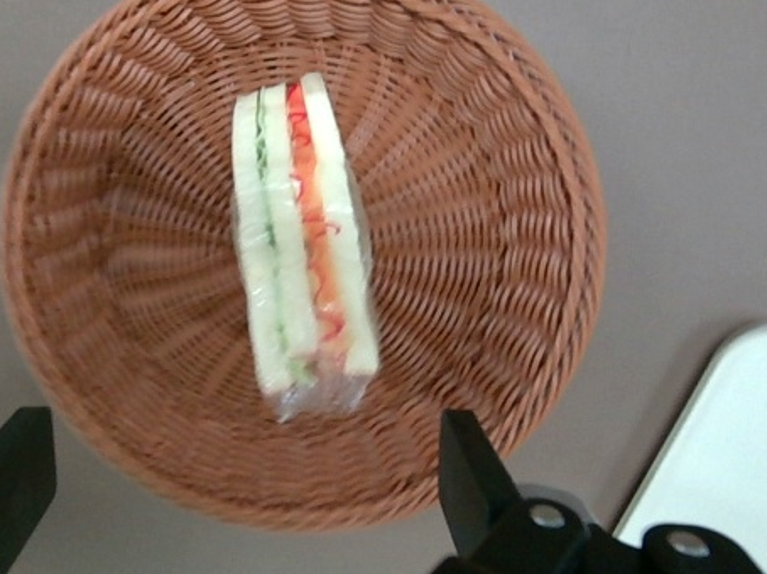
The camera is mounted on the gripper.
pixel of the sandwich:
(x=299, y=243)
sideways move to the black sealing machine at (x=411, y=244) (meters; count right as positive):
Black sealing machine not visible.
